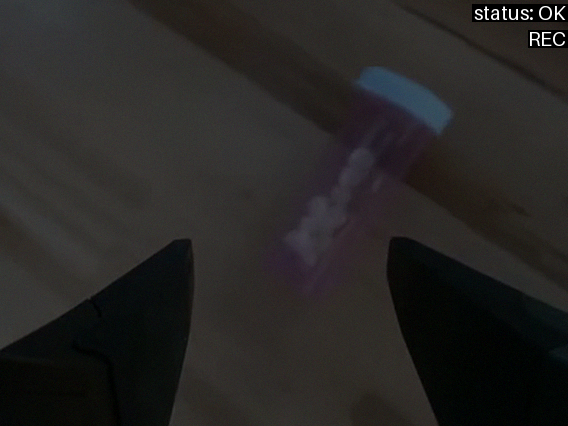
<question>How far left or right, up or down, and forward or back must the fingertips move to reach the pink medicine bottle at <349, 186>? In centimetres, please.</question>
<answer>1.9 centimetres right; 0.2 centimetres up; 3.9 centimetres forward</answer>
